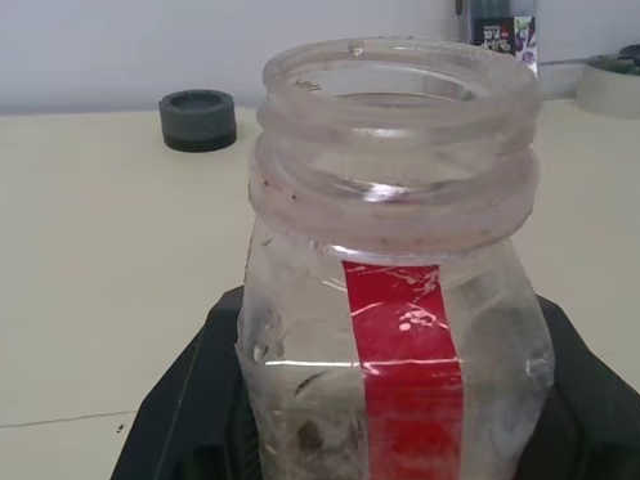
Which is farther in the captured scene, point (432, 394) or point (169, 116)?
point (169, 116)

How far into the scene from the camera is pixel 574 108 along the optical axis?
0.540 metres

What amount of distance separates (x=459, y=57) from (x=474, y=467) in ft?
0.191

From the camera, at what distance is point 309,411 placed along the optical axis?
0.061 metres

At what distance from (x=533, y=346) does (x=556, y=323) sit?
0.015 m

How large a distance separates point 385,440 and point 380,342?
1.2cm

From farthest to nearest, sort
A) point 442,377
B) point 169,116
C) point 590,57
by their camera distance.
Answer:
point 590,57, point 169,116, point 442,377

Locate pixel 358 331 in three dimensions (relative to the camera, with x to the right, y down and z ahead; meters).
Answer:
(0.005, 0.011, 0.062)

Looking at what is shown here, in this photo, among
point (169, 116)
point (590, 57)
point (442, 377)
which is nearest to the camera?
point (442, 377)

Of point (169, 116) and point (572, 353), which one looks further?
point (169, 116)

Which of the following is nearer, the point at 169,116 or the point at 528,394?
the point at 528,394

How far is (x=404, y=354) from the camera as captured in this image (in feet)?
0.196

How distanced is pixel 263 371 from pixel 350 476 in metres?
0.018

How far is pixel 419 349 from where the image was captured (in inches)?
2.36

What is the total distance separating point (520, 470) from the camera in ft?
0.223

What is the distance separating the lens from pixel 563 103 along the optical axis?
0.552 m

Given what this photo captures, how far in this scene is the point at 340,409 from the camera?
60 millimetres

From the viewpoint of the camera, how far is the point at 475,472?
6.4 cm

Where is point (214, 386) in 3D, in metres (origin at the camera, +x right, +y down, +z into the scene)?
(-0.013, 0.019, 0.065)

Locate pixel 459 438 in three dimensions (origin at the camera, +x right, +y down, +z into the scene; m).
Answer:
(0.017, 0.024, 0.061)

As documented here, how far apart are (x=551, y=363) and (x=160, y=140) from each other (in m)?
0.420

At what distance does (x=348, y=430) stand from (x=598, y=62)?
592 millimetres

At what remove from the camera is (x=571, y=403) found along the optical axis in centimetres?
6.1
